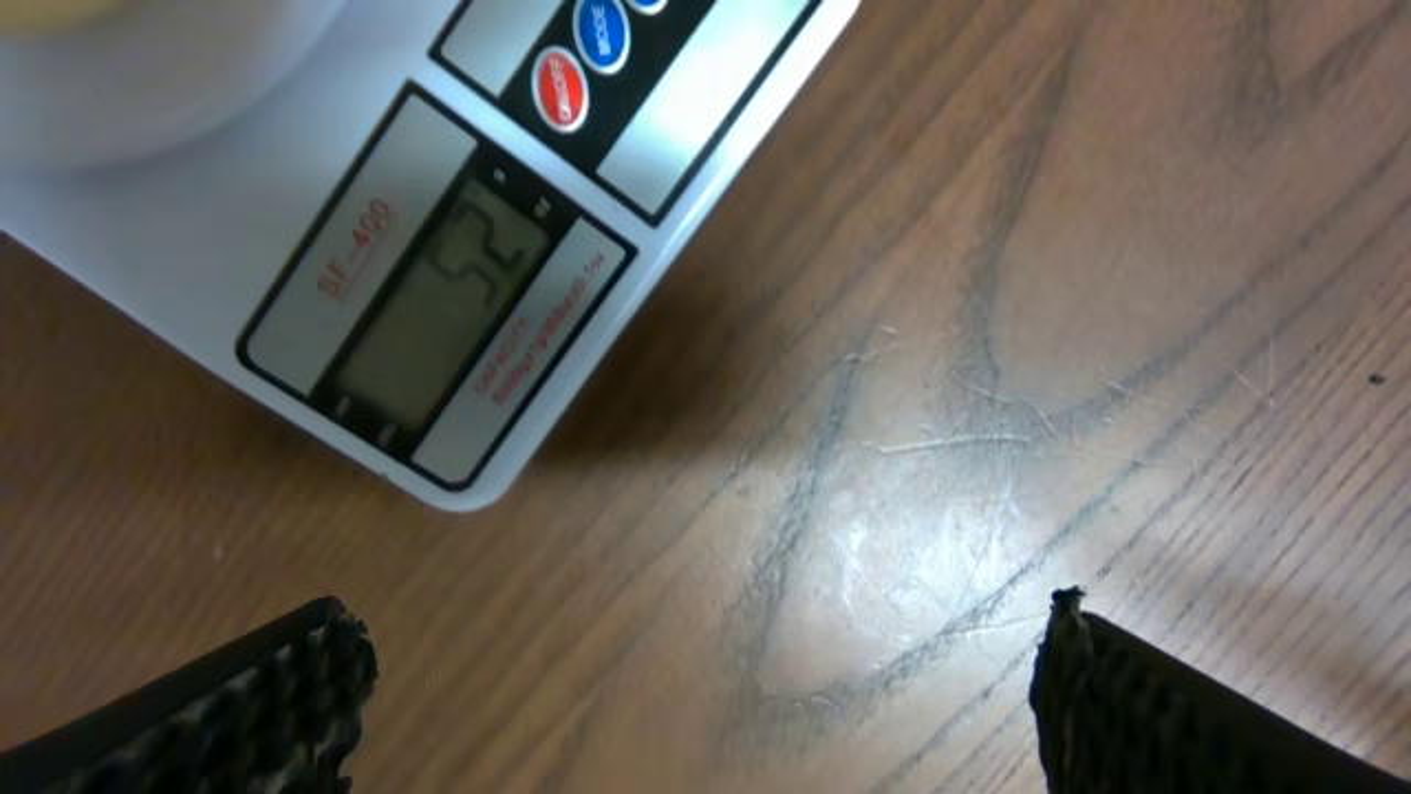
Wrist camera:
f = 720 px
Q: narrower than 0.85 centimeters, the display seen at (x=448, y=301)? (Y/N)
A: N
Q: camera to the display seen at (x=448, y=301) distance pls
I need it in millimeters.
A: 151
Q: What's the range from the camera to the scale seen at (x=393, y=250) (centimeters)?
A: 14.7
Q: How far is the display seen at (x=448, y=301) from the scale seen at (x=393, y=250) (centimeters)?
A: 1.5
